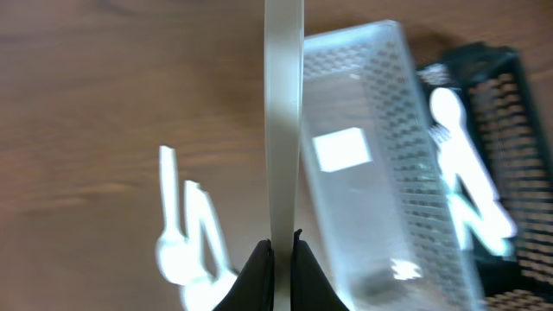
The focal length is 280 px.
Q1. How far back from the lens is the spot at pixel 73,269?
1: 33.9 cm 2: 112.0 cm 3: 61.6 cm
A1. 1

Q2. how far apart the spot at pixel 501,70 and the spot at pixel 73,269
1: 55.1 cm 2: 26.5 cm
A2. 1

Q3. Depth of the spot at pixel 118,279 from the viewer?
1: 34.0 cm 2: 49.1 cm 3: 70.7 cm
A3. 1

